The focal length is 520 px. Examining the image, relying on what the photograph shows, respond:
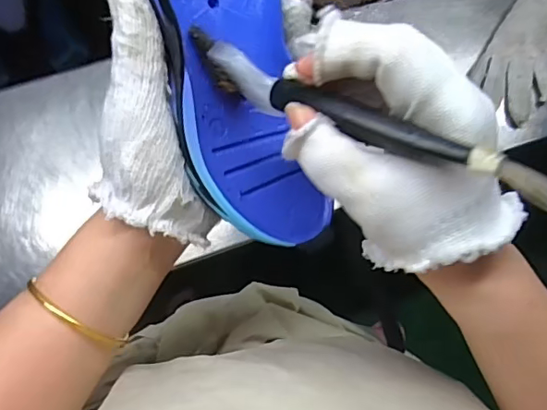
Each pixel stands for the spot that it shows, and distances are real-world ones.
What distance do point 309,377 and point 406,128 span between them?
5.10 inches

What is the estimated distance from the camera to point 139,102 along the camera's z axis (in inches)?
10.50

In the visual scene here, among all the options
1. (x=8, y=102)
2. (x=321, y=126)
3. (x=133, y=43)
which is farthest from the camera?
(x=8, y=102)

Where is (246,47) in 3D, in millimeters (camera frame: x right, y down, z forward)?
(-13, -82, 289)

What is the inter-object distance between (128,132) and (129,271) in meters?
0.075

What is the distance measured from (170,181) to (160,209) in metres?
0.016

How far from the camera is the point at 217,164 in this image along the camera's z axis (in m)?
0.292

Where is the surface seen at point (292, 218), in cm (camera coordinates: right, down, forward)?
(1.2, 0.9, 31.1)

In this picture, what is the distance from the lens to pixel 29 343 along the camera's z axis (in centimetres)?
27.4

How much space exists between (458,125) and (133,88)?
15.3 centimetres

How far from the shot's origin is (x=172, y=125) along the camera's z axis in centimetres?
27.7

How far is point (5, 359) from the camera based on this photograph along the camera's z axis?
272 millimetres

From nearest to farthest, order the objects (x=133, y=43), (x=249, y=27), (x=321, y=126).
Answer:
(x=321, y=126), (x=133, y=43), (x=249, y=27)

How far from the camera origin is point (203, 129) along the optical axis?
288 millimetres

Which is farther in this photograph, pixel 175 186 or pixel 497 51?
pixel 497 51

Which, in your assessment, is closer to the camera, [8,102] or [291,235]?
[291,235]

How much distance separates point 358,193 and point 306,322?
0.223 m

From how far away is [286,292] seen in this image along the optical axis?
1.488 ft

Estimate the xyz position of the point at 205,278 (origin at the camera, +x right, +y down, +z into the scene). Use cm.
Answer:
(-7.5, 8.5, 59.8)

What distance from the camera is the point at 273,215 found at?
0.305 m

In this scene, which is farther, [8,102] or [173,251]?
[8,102]

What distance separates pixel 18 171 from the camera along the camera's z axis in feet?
1.942

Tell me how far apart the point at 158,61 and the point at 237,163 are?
2.56 inches
